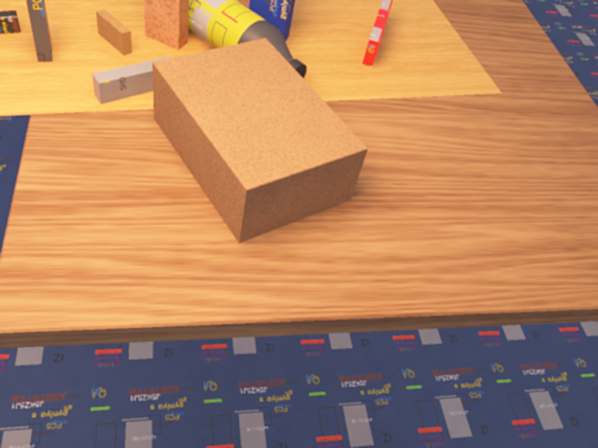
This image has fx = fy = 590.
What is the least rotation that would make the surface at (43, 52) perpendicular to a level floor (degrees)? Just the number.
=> 0
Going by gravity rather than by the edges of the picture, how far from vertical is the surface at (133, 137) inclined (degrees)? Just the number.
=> 90
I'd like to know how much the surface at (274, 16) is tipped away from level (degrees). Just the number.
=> 90
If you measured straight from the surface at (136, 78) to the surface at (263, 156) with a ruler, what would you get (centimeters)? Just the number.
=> 22.3
